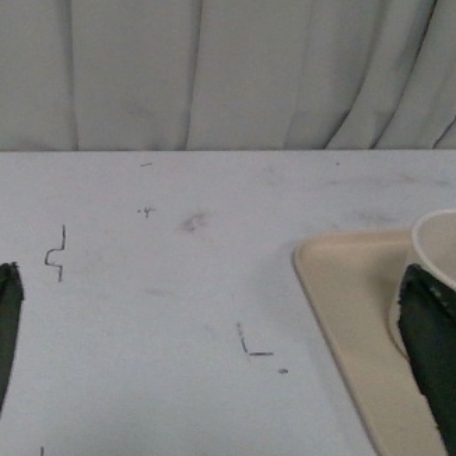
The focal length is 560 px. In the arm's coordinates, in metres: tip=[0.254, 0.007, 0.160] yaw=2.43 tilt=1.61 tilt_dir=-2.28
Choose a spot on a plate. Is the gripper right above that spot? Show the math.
Plate: pixel (343, 274)
Going straight down, the gripper lands: below the image
Offset right in the image ≈ 0.162 m
Offset up in the image ≈ 0.279 m
Image right, in the arm's axes = (cos(yaw), sin(yaw)) = (cos(2.43), sin(2.43)) = (-0.757, 0.653)
Image up, in the arm's axes = (-sin(yaw), cos(yaw)) = (-0.653, -0.757)
Move = offset right · image right + offset up · image up = 0.162 · (-0.757, 0.653) + 0.279 · (-0.653, -0.757) = (-0.305, -0.105) m
New position = tip + move = (0.254, 0.007) + (-0.305, -0.105) = (-0.051, -0.098) m
Length of the move = √((-0.305)² + (-0.105)²) = 0.323 m
Lined up (within 0.02 m)? 0.323 ≥ 0.02, so no
